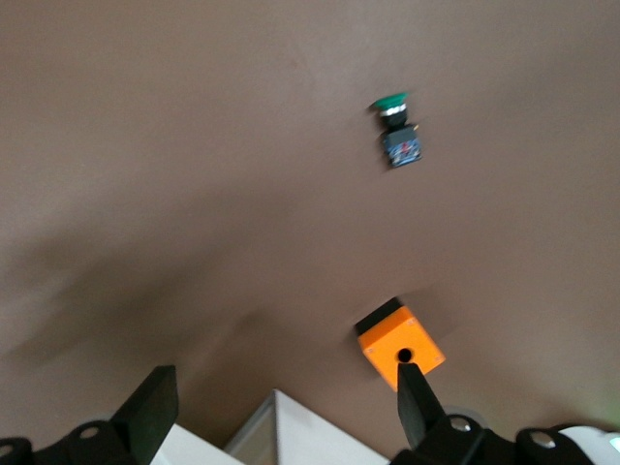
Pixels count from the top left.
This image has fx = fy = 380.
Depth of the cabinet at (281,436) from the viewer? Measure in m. Roughly 0.428 metres.
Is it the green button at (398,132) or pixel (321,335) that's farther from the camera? The farther one is pixel (321,335).
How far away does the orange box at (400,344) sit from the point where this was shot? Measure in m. The camera is 0.451 metres from the orange box at (400,344).
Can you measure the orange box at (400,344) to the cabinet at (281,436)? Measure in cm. My estimate is 17.5 centimetres.
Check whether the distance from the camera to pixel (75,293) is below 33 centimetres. no
